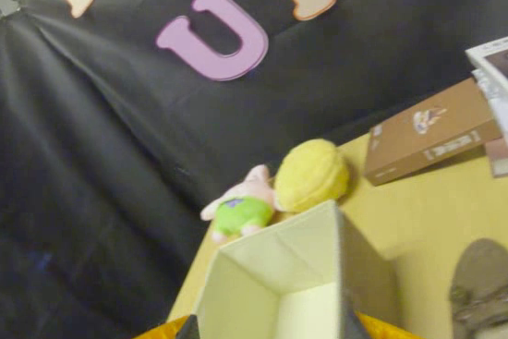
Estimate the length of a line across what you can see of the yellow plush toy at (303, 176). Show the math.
True span: about 16.4 cm
Endpoints: (273, 188), (344, 161)
Span in the image = sqrt((344 - 273)^2 + (188 - 161)^2) = 76 px
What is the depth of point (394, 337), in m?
0.109
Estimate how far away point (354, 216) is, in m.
0.550
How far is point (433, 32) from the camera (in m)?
0.610
